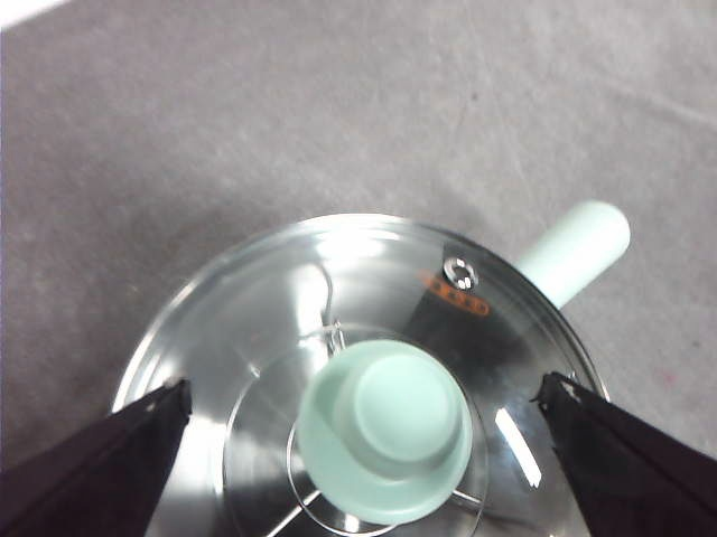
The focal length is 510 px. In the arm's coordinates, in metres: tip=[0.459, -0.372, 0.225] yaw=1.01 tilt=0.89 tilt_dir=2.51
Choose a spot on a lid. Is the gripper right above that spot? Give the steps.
Lid: at (258, 323)
Going straight down, the gripper lands at: (370, 391)
Error right in the image ≈ -0.036 m
Error up in the image ≈ 0.041 m
Image right, in the arm's axes = (cos(yaw), sin(yaw)) = (cos(1.01), sin(1.01)) = (0.532, 0.847)
Image up, in the arm's axes = (-sin(yaw), cos(yaw)) = (-0.847, 0.532)
Move = error right * image right + error up * image up = -0.036 * (0.532, 0.847) + 0.041 * (-0.847, 0.532) = (-0.054, -0.009) m
Target = tip + move = (0.459, -0.372) + (-0.054, -0.009) = (0.405, -0.381) m
Distance to move = sqrt((-0.054)^2 + (-0.009)^2) = 0.055 m
Lined up (within 0.02 m)? 0.055 >= 0.02, so no
